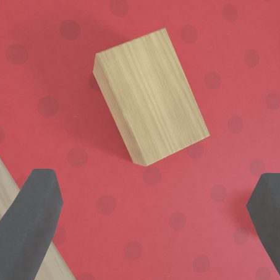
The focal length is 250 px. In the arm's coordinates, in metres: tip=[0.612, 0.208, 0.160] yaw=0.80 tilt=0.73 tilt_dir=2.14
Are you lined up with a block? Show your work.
Block: at (149, 97)
Going straight down, the gripper lands at: (118, 168)
Gap right in the image ≈ 0.014 m
Gap up in the image ≈ 0.051 m
Image right, in the arm's axes = (cos(yaw), sin(yaw)) = (cos(0.80), sin(0.80)) = (0.697, 0.717)
Image up, in the arm's axes = (-sin(yaw), cos(yaw)) = (-0.717, 0.697)
Move = gap right × image right + gap up × image up = 0.014 × (0.697, 0.717) + 0.051 × (-0.717, 0.697) = (-0.027, 0.046) m
Target = tip + move = (0.612, 0.208) + (-0.027, 0.046) = (0.585, 0.254) m
Length of the move = √((-0.027)² + 0.046²) = 0.053 m
Lined up (within 0.02 m)? 0.053 ≥ 0.02, so no
